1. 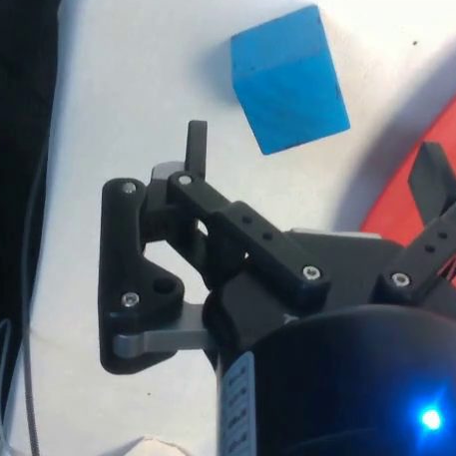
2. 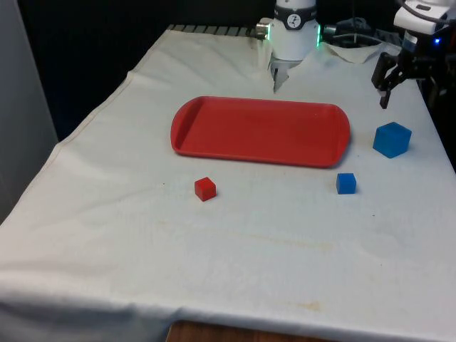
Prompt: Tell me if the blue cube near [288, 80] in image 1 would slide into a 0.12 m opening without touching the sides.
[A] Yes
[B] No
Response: [A]

